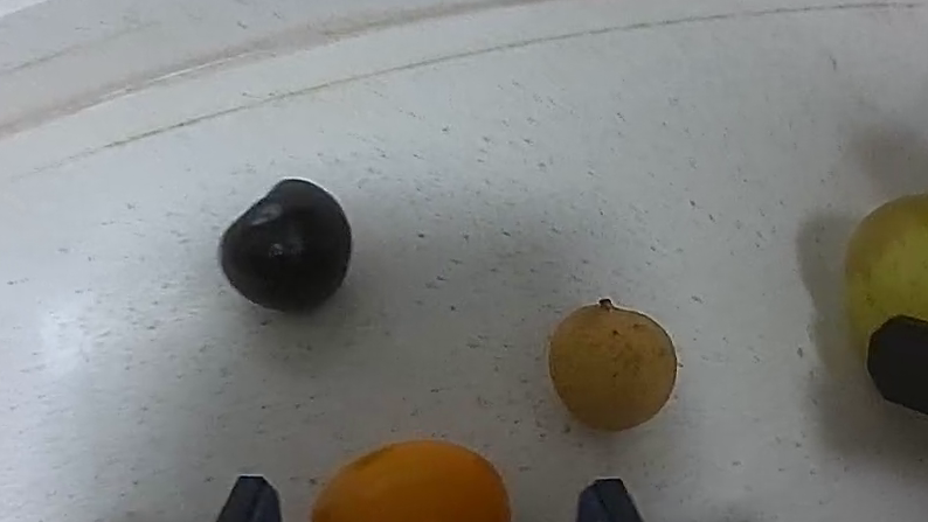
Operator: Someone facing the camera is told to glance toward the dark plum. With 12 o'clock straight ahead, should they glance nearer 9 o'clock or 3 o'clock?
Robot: 3 o'clock.
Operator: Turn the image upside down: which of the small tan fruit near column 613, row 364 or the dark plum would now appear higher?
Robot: The small tan fruit.
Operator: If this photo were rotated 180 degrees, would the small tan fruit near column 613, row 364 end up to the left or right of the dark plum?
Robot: Left.
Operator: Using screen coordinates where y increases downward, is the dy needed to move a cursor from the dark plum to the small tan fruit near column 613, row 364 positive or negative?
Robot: Positive.
